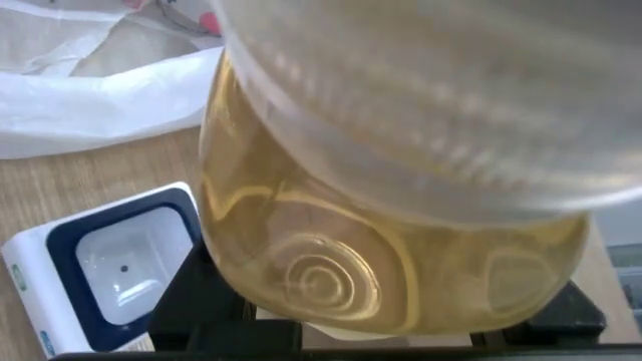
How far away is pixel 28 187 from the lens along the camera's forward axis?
0.231 meters

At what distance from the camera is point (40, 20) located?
0.261 meters

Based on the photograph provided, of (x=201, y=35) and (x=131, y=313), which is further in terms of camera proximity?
(x=201, y=35)

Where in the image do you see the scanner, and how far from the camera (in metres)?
[110, 263], 0.203 metres

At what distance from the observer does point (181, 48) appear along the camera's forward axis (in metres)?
0.347

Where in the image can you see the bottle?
[381, 231]

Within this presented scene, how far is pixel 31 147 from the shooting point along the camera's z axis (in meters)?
0.232

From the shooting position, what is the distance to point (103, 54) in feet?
0.942

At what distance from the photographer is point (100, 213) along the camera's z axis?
208mm

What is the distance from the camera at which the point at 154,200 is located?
0.229 metres

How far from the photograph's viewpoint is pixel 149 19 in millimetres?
332

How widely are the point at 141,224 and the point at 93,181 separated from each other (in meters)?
0.080

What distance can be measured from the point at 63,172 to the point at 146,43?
5.93 inches

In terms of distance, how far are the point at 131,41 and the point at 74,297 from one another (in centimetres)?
23.8

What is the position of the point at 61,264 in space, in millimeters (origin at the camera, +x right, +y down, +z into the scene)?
(-149, 49, 188)

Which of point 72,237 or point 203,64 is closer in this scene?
point 72,237

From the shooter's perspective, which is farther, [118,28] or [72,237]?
[118,28]

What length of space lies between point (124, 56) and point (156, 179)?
0.389 feet

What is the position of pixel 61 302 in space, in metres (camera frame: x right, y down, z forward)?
(-0.146, 0.070, 0.183)
